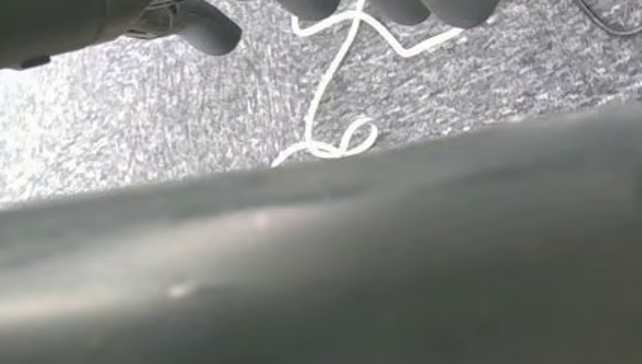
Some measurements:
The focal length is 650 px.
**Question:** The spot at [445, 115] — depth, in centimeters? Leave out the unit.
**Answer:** 64.8

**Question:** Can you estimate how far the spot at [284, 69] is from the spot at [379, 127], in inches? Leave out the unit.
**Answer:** 6.1

